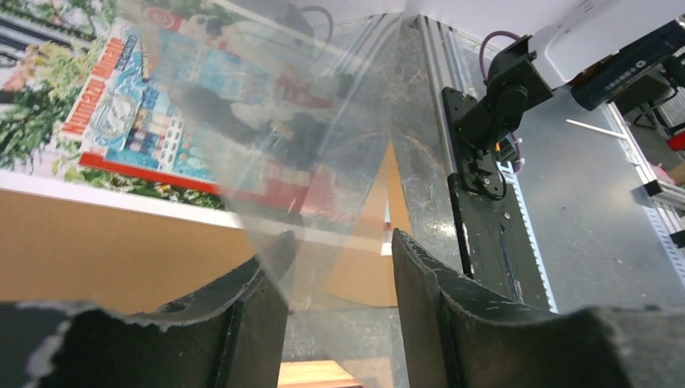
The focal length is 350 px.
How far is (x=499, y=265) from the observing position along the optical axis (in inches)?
17.08

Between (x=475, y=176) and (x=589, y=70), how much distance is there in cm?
50.2

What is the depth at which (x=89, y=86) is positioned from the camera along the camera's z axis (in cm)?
29.7

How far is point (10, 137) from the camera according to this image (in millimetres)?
252

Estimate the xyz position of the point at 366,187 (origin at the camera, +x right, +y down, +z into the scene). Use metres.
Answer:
(0.020, -0.009, 0.399)

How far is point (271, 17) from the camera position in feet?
1.512

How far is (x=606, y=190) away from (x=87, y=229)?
766 mm

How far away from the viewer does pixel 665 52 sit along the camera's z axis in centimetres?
64.3

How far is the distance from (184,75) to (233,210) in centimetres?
15.3

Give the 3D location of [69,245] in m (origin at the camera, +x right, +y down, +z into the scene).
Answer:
(-0.193, 0.034, 0.240)

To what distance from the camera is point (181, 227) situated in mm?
282

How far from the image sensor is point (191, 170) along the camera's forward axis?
308mm

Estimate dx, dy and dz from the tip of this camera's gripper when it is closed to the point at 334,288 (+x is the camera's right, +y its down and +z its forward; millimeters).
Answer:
(-10, 67, 171)

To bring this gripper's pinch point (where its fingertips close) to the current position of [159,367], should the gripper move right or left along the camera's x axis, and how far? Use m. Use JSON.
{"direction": "left", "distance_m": 0.024}

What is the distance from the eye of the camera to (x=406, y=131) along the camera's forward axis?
0.490 m

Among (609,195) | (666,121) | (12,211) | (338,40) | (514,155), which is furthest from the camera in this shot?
(666,121)

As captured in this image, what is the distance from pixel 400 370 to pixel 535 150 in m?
0.463

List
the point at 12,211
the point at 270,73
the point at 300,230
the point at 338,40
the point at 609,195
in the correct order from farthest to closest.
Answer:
1. the point at 609,195
2. the point at 338,40
3. the point at 270,73
4. the point at 300,230
5. the point at 12,211

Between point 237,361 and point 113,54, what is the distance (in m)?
0.357

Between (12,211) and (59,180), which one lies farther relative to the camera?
(59,180)

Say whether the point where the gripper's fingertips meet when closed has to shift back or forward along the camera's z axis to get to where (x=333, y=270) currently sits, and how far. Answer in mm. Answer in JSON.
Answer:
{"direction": "forward", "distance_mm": 179}

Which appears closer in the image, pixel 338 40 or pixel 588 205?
pixel 338 40

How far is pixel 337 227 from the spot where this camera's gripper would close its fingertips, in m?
0.205

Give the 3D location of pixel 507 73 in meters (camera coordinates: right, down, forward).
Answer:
(0.192, -0.147, 0.419)

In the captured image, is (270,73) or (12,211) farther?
(270,73)

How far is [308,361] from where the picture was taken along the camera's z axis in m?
0.273

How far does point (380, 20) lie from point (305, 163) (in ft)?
1.197
